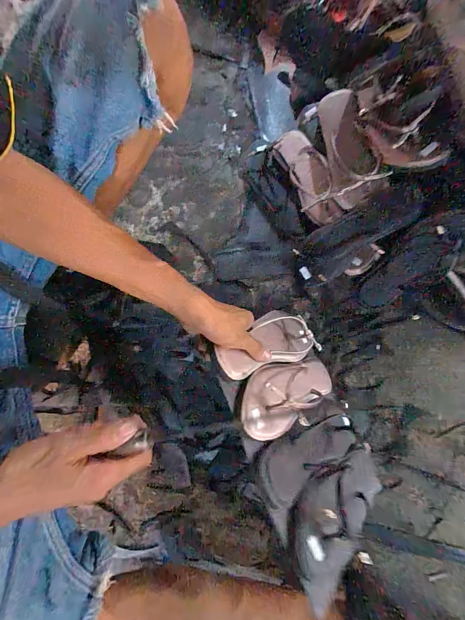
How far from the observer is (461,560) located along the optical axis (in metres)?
0.49

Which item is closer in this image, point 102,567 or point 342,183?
point 102,567

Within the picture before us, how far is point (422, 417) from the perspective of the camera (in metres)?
0.55

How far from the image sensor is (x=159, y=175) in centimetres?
65.0

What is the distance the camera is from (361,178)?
0.50 m

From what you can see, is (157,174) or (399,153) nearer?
(399,153)

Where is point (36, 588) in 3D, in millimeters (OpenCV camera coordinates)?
(-210, 300, 310)

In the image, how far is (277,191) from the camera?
59.1 centimetres

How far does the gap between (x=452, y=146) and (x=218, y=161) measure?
430mm

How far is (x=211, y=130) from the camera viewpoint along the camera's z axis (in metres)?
0.68

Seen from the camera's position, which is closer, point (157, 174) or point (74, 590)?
point (74, 590)

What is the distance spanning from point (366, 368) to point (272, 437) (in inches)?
11.09

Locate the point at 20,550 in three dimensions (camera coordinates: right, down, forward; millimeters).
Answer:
(-232, 264, 316)

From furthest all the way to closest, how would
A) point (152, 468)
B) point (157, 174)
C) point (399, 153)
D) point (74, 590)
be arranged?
point (157, 174), point (152, 468), point (399, 153), point (74, 590)

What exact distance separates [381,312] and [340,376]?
147 millimetres

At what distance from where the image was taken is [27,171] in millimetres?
270

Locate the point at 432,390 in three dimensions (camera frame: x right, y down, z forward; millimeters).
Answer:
(387, 156, 557)

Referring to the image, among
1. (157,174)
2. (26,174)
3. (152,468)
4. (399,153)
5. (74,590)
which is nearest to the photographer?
(26,174)

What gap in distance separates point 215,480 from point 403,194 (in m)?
0.59

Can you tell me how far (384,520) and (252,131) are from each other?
817 millimetres

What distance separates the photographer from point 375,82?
1.584 ft

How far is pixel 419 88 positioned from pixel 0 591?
0.83 meters

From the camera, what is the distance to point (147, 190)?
636 millimetres
